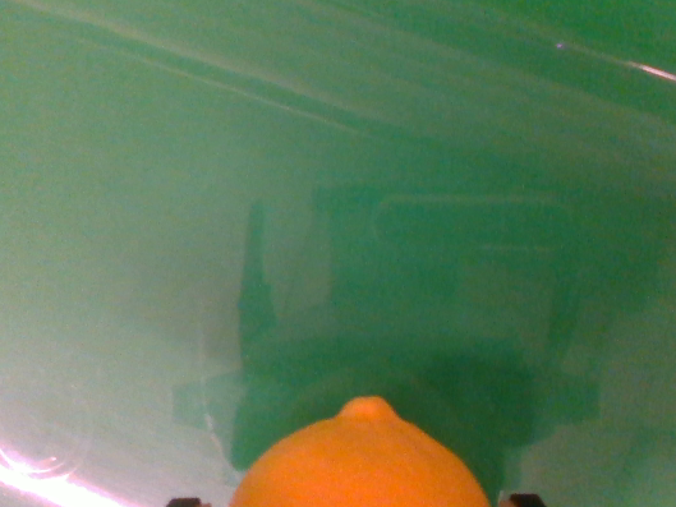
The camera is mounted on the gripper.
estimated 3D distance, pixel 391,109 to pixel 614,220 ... 53 mm
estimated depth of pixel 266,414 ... 171 mm
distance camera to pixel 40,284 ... 173 mm
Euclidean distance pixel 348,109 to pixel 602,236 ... 61 mm
